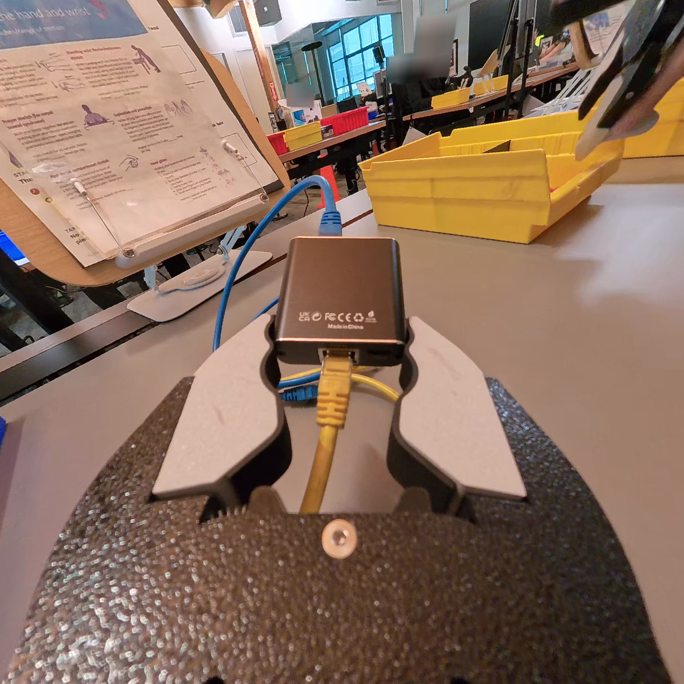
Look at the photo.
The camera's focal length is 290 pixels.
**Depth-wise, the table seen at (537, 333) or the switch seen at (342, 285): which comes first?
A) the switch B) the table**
A

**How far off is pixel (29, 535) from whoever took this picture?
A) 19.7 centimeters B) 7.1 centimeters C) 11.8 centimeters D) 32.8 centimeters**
A

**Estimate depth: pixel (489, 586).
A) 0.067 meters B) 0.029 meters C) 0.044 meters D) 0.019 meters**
C

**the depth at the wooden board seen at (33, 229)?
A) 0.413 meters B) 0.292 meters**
B

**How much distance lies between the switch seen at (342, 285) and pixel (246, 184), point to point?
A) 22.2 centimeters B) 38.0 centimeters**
B

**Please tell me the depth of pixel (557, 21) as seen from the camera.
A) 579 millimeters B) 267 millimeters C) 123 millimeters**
B

